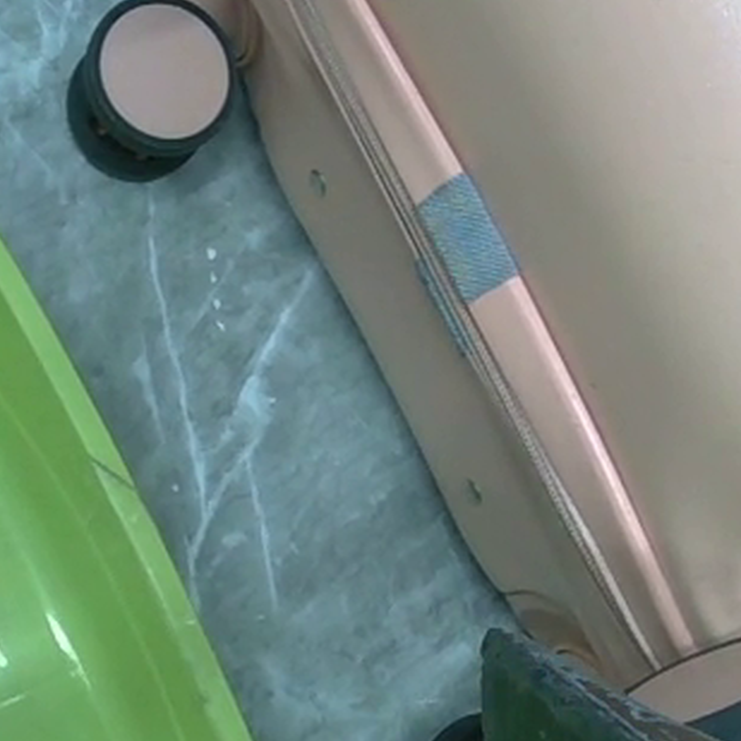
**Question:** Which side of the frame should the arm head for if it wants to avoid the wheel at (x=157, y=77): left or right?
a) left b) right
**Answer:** b

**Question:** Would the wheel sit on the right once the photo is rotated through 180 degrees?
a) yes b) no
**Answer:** a

